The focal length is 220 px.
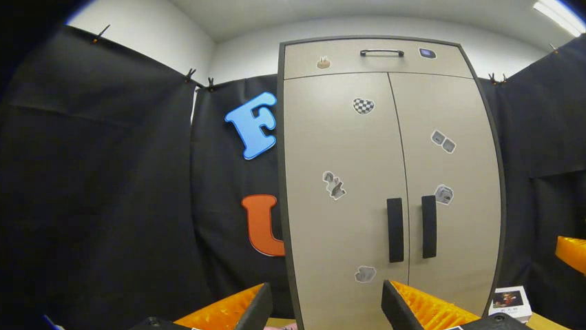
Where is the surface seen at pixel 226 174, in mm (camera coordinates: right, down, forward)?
(-325, 46, 1034)

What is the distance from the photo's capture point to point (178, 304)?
2.299 feet

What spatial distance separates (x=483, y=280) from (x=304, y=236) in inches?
18.57

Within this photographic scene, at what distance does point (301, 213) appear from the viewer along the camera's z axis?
0.470 m

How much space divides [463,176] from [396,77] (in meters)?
0.325

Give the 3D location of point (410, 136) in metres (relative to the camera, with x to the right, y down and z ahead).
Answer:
(0.261, -0.082, 0.446)

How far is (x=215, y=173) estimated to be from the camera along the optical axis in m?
1.039

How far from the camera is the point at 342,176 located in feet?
1.527

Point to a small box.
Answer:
[509, 302]

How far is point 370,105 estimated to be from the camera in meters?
0.483

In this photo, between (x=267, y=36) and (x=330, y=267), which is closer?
(x=330, y=267)

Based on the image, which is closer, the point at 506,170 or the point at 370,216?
the point at 370,216

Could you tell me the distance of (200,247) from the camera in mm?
969

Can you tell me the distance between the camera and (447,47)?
0.463 meters

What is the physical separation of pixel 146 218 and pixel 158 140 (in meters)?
0.388

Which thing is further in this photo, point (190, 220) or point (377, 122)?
point (190, 220)

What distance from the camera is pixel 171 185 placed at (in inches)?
35.44

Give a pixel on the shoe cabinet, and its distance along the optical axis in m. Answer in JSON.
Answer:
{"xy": [391, 194], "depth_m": 0.436}

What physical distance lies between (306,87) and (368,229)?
40.9 centimetres
